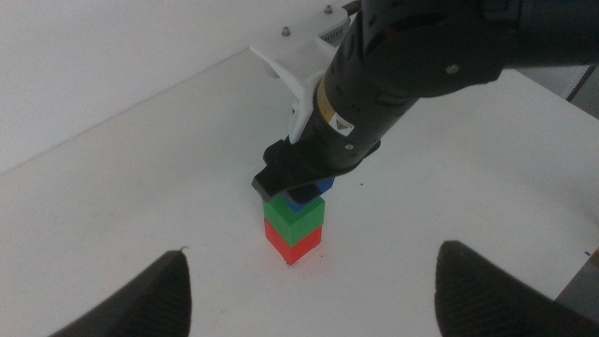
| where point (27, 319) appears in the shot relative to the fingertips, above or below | Below |
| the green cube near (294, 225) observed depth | 45.1 cm |
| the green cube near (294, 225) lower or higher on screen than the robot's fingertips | Higher |
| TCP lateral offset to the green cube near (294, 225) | Left: 0.9 cm |
